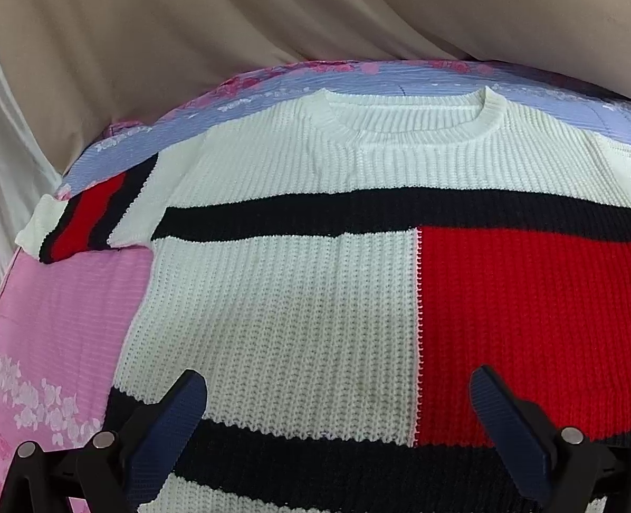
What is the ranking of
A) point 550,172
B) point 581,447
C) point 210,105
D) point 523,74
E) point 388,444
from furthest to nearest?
1. point 210,105
2. point 523,74
3. point 550,172
4. point 388,444
5. point 581,447

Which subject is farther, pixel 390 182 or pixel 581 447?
pixel 390 182

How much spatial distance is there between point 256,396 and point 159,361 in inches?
3.24

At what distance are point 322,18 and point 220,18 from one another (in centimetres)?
15.8

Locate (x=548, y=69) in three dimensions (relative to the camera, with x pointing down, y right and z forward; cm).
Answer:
(-30.6, 36.0, 35.0)

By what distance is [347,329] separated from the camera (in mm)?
215

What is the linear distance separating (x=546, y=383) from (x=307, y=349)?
16.4 centimetres

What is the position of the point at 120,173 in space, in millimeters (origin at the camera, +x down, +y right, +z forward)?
(-119, -274, 386)

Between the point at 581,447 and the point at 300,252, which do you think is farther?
the point at 300,252

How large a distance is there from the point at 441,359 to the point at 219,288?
174 millimetres

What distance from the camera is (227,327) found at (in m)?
0.23

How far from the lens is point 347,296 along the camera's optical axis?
0.751ft

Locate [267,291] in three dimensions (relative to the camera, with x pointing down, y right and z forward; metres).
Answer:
(0.026, -0.037, 0.243)

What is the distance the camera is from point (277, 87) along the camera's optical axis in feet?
1.52

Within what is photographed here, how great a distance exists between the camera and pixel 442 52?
16.52 inches

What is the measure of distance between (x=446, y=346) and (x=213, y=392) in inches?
6.26

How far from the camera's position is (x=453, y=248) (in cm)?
23.0

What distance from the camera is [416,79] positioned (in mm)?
406

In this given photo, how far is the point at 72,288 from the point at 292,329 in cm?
27.8

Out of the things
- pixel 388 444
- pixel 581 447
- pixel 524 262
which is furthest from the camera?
pixel 524 262

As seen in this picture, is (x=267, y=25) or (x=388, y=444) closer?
(x=388, y=444)

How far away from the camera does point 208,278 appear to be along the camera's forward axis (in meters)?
0.26

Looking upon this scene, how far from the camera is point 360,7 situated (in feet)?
1.19
